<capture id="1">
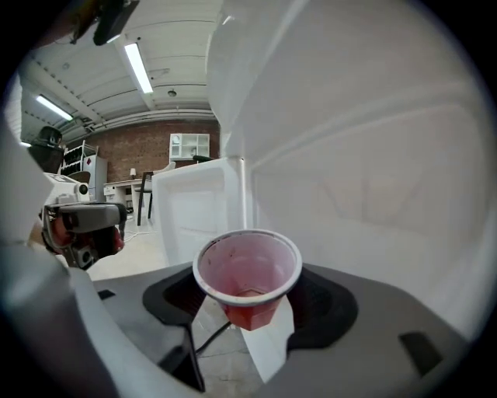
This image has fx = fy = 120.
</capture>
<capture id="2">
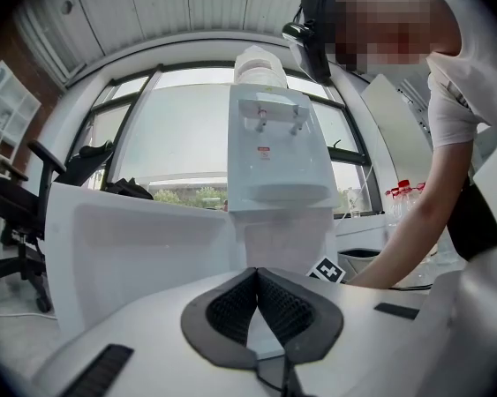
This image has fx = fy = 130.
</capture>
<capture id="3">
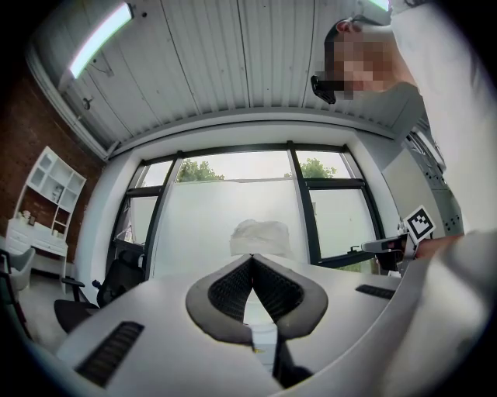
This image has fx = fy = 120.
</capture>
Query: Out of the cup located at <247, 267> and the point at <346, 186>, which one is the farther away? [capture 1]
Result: point at <346, 186>
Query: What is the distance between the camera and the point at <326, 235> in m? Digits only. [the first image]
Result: 0.212
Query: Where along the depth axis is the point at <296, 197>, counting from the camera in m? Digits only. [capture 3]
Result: 1.219
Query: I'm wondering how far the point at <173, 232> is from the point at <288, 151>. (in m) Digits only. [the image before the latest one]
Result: 0.353
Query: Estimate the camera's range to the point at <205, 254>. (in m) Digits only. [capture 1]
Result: 0.090
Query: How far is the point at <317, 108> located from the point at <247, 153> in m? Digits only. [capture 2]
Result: 1.613
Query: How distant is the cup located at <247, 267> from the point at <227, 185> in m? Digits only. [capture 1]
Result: 0.154
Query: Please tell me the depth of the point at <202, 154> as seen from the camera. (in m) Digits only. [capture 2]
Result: 1.046
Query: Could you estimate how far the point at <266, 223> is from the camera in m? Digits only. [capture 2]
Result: 0.322
